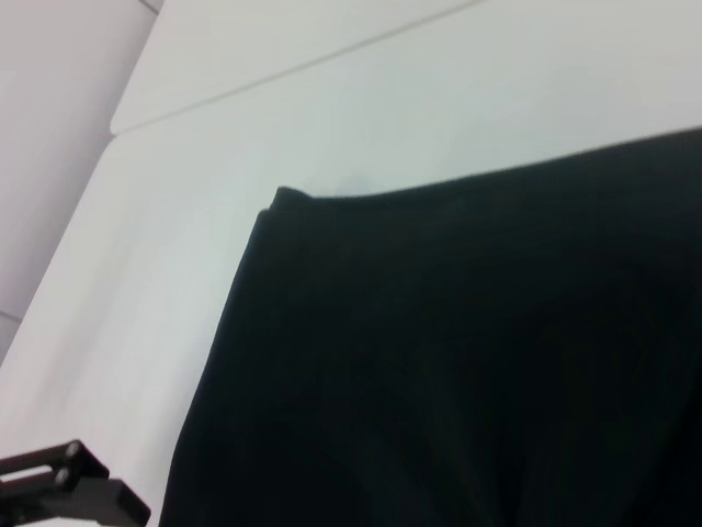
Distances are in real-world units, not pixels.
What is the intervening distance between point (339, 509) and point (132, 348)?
268mm

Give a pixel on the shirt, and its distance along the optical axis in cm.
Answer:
(461,363), 27.5 cm

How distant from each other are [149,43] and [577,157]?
644 millimetres

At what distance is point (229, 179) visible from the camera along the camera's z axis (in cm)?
50.5

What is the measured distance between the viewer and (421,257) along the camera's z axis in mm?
320

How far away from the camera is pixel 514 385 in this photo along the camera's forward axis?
9.95 inches

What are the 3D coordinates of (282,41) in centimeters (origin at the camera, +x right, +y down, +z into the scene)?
(-6.1, -18.3, 54.4)

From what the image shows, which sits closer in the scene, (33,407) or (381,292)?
(381,292)

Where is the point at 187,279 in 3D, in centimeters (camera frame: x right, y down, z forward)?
(-12.4, 1.0, 48.4)

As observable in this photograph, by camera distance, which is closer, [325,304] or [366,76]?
[325,304]

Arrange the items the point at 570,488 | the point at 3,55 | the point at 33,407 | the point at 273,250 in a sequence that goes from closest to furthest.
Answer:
the point at 570,488
the point at 273,250
the point at 33,407
the point at 3,55

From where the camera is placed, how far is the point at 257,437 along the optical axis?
1.113 ft

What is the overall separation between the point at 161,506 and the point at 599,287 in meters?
0.277

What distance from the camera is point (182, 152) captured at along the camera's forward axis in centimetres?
59.2

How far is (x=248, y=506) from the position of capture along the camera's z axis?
0.323 meters

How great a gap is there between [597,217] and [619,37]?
0.094m

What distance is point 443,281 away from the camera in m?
0.302

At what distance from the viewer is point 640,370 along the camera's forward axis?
0.738ft
